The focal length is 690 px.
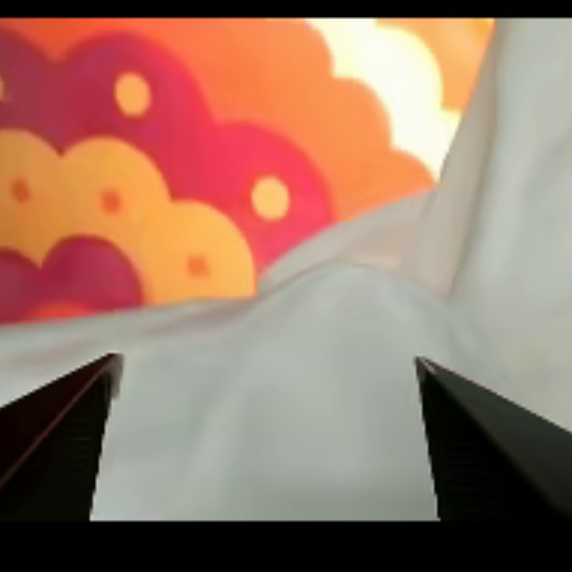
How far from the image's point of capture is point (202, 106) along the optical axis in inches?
10.42

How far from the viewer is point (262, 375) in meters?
0.287

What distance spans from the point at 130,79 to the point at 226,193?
0.058 metres

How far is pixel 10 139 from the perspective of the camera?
289 mm

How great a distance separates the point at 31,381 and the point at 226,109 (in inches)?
5.81

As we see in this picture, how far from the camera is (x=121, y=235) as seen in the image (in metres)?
0.289

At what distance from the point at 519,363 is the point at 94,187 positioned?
18.4cm

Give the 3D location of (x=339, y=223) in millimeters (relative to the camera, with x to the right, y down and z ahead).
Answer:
(21, -24, 264)

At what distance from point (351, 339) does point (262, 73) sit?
107mm

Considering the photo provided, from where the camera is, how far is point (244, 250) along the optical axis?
0.910 feet

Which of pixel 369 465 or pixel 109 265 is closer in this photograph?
pixel 369 465

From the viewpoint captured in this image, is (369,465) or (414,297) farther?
(414,297)

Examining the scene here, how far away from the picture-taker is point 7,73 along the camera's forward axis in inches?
11.02

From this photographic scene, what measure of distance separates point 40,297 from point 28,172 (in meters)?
0.056

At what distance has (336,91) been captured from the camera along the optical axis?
250 mm

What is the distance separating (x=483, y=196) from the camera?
9.65 inches

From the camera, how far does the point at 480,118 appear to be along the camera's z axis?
0.240 meters

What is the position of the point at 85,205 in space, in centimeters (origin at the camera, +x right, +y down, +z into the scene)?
(-8.5, -3.4, 28.9)

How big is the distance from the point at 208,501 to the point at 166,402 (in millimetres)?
51

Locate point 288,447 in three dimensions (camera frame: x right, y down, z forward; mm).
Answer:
(1, 69, 293)
